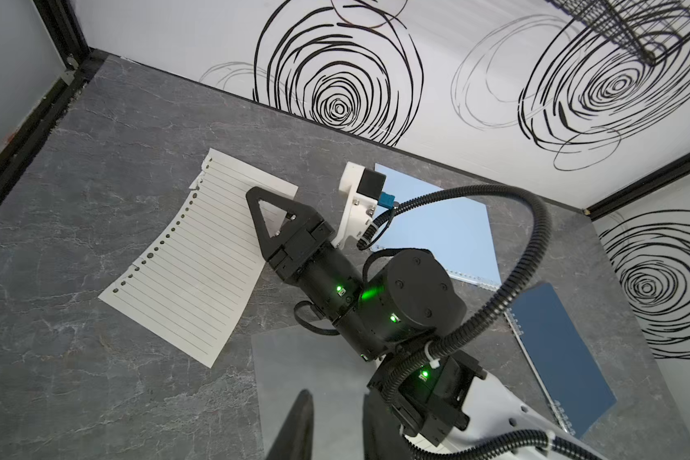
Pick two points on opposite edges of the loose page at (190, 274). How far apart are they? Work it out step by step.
Physical span: about 24.8 cm
Edges: (154, 332), (258, 169)
Apparent span = sqrt((258 - 154)^2 + (332 - 169)^2) = 193 px
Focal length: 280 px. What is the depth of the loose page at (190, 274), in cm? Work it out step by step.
Depth = focal length * physical span / apparent span = 280 * 24.8 / 193 = 36.0 cm
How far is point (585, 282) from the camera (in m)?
0.606
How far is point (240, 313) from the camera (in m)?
0.336
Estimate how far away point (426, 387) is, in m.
0.236
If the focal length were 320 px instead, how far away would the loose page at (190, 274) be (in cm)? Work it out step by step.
Depth = focal length * physical span / apparent span = 320 * 24.8 / 193 = 41.1 cm
